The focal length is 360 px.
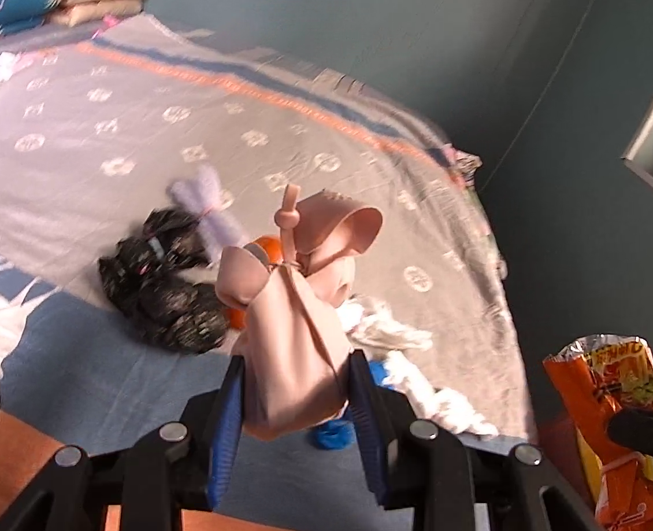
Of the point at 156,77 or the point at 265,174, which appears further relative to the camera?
the point at 156,77

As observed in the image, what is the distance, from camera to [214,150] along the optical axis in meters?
0.523

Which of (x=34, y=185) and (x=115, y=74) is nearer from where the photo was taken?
(x=34, y=185)

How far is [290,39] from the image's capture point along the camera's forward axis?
149.9cm

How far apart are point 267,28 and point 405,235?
4.971 feet

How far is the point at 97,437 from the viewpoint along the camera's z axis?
7.20 inches

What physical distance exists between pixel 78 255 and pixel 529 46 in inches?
74.71

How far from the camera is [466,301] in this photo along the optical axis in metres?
0.505

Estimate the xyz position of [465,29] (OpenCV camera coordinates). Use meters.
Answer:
(0.678, -1.104, 1.312)

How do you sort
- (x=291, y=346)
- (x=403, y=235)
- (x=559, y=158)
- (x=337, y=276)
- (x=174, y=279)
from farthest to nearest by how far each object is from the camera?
1. (x=559, y=158)
2. (x=403, y=235)
3. (x=174, y=279)
4. (x=337, y=276)
5. (x=291, y=346)

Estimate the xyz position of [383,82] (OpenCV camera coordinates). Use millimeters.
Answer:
(295, -889, 1556)

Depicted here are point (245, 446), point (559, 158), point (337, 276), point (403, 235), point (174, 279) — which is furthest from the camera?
point (559, 158)

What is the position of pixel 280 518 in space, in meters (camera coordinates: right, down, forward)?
(-0.028, 0.174, 0.198)

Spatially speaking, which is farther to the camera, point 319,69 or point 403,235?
point 319,69

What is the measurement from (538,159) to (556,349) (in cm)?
87.6

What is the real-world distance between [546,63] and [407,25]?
2.353 ft

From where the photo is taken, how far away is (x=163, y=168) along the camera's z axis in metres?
0.446

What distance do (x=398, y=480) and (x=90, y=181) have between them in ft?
1.508

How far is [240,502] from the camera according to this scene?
0.646 feet

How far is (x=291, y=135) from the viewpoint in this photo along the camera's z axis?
2.103 ft

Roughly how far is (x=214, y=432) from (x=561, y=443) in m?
0.460

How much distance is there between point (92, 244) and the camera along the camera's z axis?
1.002 feet

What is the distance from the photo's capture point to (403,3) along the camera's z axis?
1.299 metres
